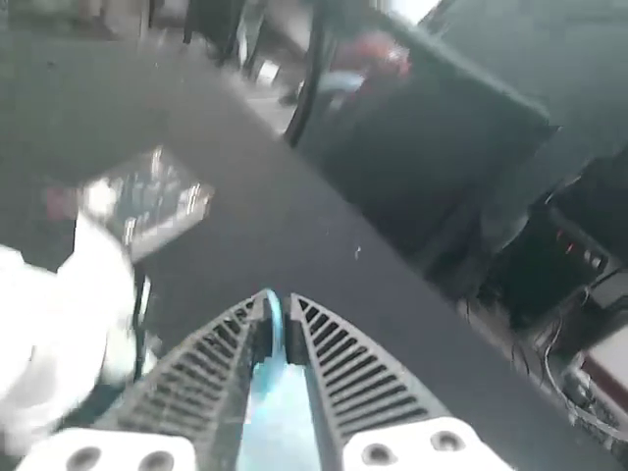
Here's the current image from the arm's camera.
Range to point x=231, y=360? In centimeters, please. The depth is 9.9 centimetres.
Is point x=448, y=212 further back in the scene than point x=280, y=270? yes
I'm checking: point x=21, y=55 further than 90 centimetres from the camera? no
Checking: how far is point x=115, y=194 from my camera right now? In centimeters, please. Estimated at 41.9 centimetres.
